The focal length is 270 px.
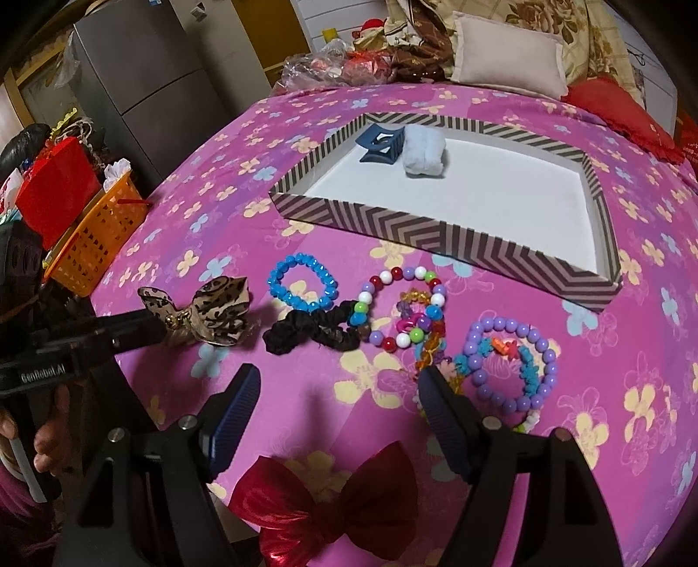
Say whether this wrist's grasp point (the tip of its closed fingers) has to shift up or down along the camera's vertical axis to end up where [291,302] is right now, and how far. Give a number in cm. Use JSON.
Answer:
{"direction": "up", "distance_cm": 3.4}

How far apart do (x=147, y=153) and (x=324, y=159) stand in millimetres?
1149

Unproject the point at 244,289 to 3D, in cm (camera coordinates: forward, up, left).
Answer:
(18.2, 0.6, 6.5)

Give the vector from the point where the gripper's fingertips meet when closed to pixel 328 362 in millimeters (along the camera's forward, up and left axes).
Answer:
(51, -7, 6)

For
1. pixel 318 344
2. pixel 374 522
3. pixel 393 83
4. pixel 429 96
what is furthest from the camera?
pixel 393 83

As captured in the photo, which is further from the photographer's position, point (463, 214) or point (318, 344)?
point (463, 214)

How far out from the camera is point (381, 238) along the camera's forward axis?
23.0 centimetres

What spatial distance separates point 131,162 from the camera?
0.929m

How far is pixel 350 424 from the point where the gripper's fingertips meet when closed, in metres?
0.048

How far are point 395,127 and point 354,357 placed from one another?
1.117ft

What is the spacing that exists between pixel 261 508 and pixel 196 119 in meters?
1.553

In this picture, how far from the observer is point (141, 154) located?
86.7 centimetres

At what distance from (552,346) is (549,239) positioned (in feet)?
0.344

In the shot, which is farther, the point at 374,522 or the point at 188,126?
the point at 188,126

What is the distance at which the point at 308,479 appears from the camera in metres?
0.138

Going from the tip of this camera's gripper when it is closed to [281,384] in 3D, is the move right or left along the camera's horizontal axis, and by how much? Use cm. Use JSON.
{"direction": "left", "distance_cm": 4.0}

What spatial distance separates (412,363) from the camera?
0.163 m

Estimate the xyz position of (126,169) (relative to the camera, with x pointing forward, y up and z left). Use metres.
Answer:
(0.399, 0.284, 0.461)

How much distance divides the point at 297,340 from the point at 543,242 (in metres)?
0.224

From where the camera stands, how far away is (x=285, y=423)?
163 millimetres

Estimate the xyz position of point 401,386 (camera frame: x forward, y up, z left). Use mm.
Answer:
(157, -54, -40)

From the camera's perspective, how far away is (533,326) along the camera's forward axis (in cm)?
14.8

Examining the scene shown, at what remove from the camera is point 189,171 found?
0.560m

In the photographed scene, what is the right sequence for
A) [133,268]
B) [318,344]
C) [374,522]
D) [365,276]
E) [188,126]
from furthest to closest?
[188,126]
[133,268]
[365,276]
[318,344]
[374,522]

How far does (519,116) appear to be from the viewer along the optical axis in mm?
313

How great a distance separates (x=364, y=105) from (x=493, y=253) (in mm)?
508
